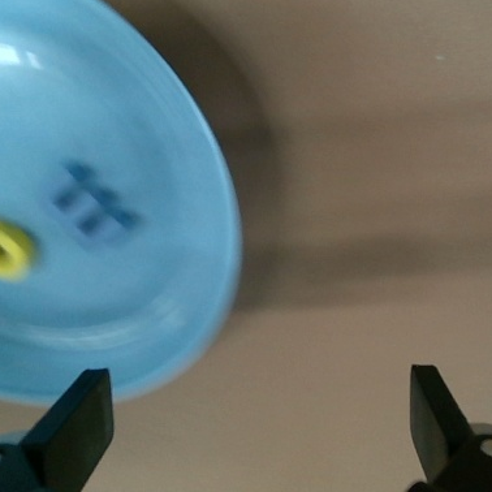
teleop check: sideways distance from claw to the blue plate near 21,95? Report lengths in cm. Left 9.5 centimeters.
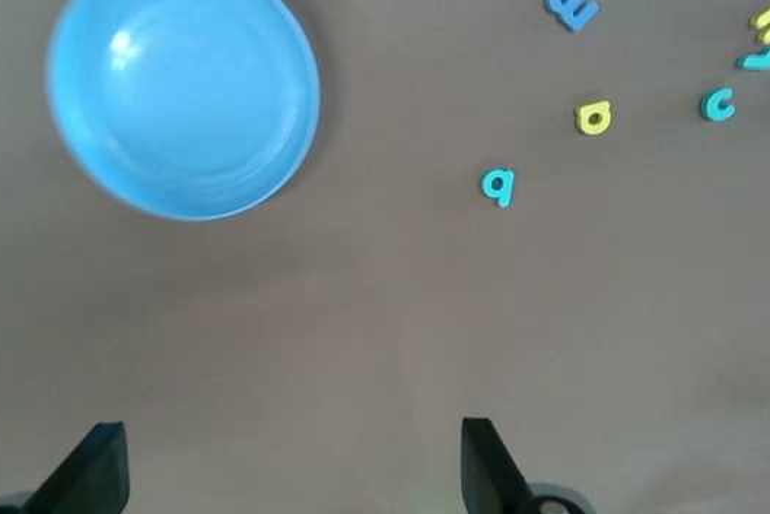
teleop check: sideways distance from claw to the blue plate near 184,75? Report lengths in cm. Left 10.4 centimeters.
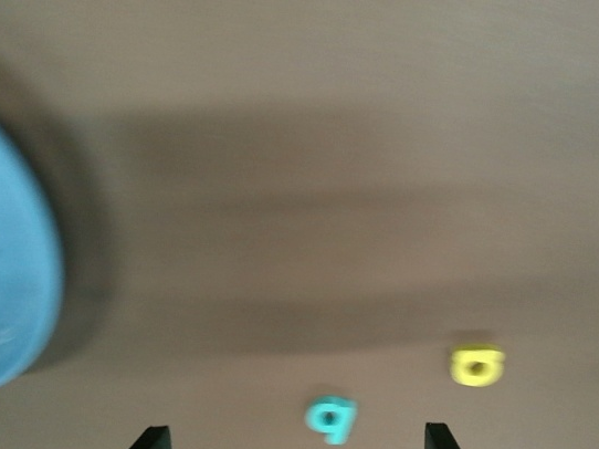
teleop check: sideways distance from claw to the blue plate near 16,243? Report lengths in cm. Left 14.9 centimeters.
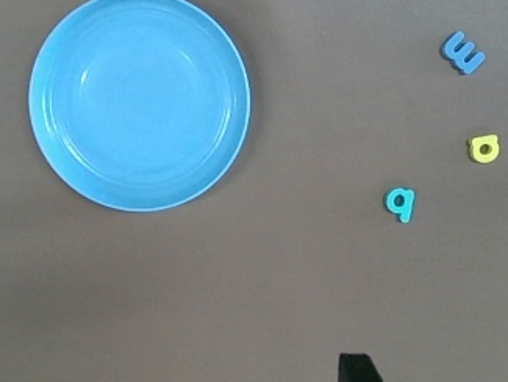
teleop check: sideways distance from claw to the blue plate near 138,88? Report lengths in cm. Left 4.7 centimeters.
